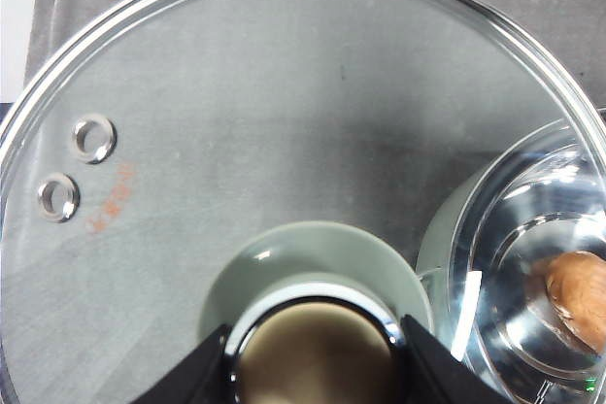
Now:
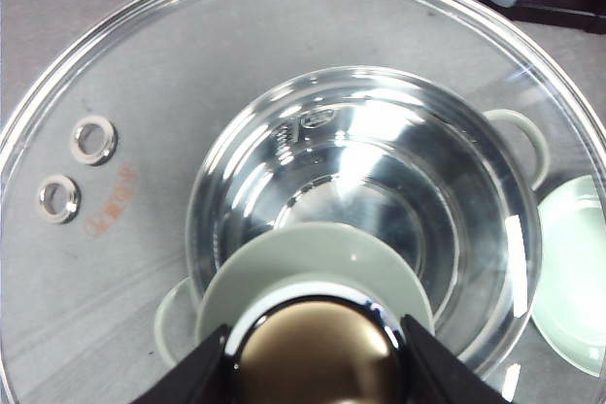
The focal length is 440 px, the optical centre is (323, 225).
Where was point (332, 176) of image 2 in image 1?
[580, 215]
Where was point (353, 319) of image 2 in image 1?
moved
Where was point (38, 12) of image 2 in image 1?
out of view
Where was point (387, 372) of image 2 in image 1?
on the gripper
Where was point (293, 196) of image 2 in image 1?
[531, 222]
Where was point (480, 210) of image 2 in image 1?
out of view
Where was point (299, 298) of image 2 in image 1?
moved
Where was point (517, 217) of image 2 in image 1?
out of view
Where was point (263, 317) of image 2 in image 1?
moved
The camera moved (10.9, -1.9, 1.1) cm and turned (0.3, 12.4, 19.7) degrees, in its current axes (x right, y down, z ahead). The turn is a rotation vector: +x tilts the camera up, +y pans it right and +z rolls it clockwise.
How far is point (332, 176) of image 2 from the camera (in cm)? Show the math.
Match in image 1: (580, 215)
Lens distortion: small
With the camera's turn undone = (580, 215) rotated by (-0.3, -12.4, -19.7) degrees = (451, 155)
Shift in x = 451 - 332 = 119 px
Pixels from centre = 451 - 323 = 128 px
Depth = (focal length × move right - pixels from centre × move ahead) / shift = (440 × 10.9 - 128 × 1.1) / 119 = (4796 - 140.8) / 119 = 4655.2 / 119 = 39.1 cm
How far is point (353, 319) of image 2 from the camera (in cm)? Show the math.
Match in image 1: it moved, so can't triangulate
Depth ≈ 10.0 cm
